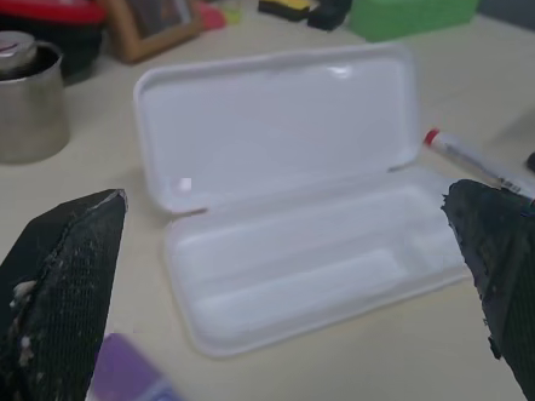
The open pencil case at (286, 208) lies at roughly 331 millimeters from the camera.
For the open pencil case at (286, 208), the width is 183 millimeters.
